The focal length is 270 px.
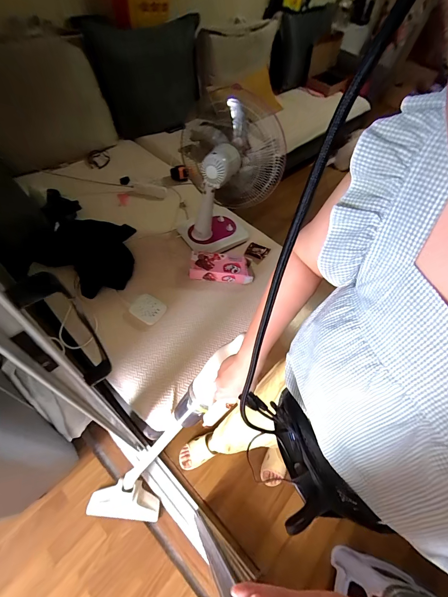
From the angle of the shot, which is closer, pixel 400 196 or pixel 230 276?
pixel 400 196

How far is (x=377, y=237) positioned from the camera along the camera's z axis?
0.850ft

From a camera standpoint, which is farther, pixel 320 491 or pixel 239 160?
pixel 239 160

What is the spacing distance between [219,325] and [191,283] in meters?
0.230

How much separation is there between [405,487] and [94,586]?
48.58 inches

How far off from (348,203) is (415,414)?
209 millimetres

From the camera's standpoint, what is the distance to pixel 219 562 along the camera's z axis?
1.033m

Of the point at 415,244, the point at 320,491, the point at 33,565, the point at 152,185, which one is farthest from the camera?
the point at 152,185

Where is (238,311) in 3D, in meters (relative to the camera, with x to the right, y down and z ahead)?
(0.054, 0.049, 1.091)

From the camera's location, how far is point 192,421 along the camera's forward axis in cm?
74.9

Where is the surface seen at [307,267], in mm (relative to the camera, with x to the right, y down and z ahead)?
(141, -54, 467)

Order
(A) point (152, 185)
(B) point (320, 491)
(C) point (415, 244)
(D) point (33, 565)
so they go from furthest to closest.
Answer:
1. (A) point (152, 185)
2. (D) point (33, 565)
3. (B) point (320, 491)
4. (C) point (415, 244)

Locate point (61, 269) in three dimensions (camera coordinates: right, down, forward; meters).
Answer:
(-0.632, -0.113, 1.064)

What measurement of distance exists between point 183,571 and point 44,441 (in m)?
0.707

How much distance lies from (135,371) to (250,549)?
0.835 metres

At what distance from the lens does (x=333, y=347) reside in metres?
0.321

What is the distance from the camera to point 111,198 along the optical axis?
4.563ft

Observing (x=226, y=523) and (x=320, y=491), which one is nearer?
(x=320, y=491)

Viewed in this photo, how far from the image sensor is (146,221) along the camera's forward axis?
1.450 metres

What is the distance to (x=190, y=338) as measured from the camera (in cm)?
101.2

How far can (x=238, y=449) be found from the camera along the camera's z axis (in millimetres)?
1065

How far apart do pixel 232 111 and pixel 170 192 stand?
0.545 metres

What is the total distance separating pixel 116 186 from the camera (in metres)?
1.382
